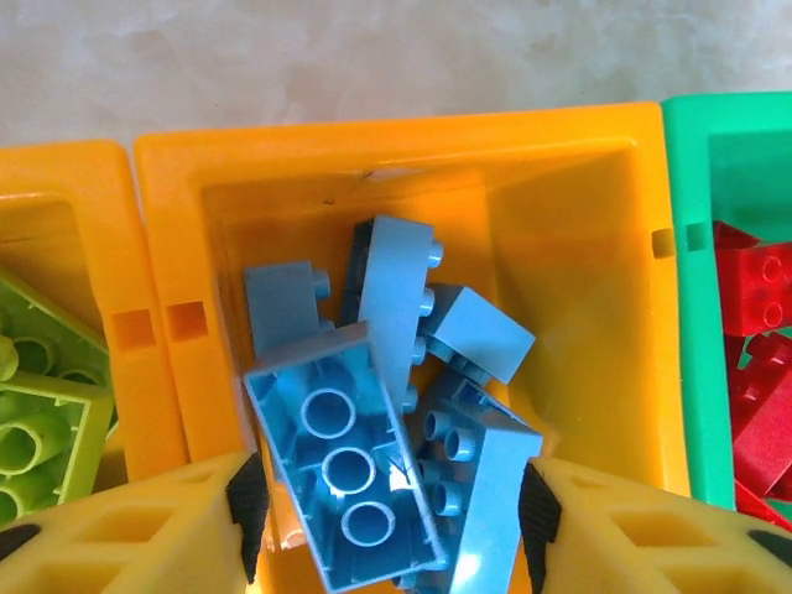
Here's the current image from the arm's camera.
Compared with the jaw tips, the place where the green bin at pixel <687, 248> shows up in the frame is higher.
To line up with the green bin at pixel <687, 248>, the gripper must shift right.
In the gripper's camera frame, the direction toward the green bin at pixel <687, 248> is up.
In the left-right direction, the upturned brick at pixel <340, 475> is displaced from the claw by 1.2 cm to the left.
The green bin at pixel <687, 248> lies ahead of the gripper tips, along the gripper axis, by 4.6 cm.
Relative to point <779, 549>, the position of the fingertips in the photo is higher.
